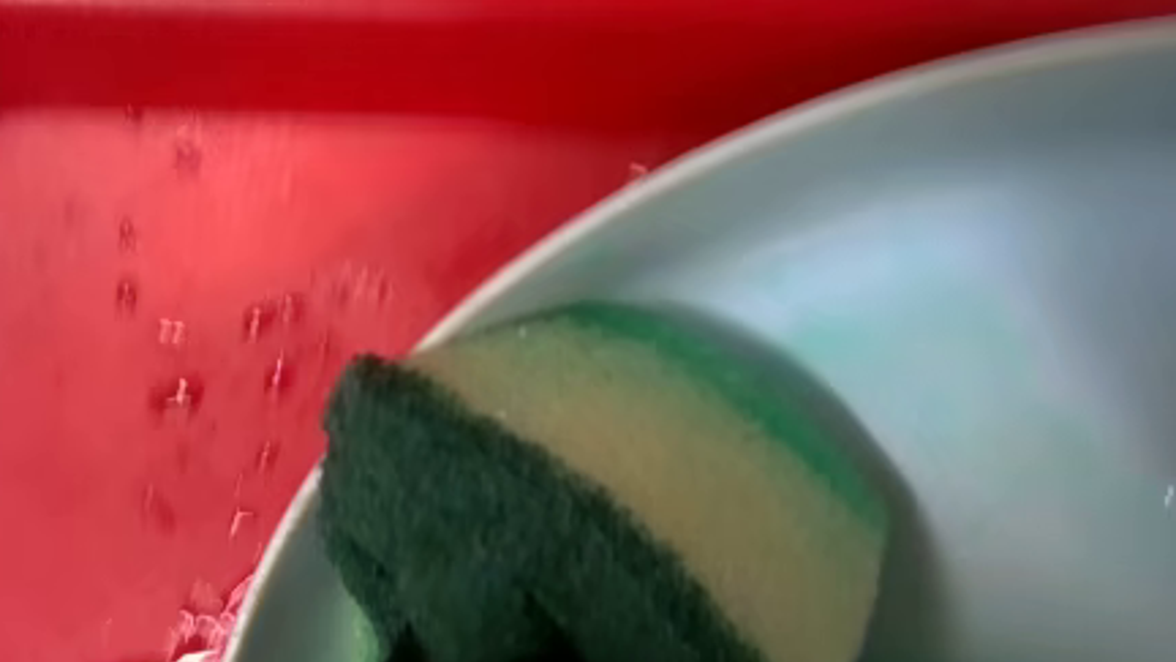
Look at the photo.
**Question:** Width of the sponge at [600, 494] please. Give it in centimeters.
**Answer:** Approx. 3.4cm.

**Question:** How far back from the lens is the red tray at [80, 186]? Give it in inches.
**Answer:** Approx. 4.3in.

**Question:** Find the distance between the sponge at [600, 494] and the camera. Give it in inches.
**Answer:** Approx. 3.0in.

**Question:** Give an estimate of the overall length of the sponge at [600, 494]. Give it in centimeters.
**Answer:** Approx. 5.7cm.

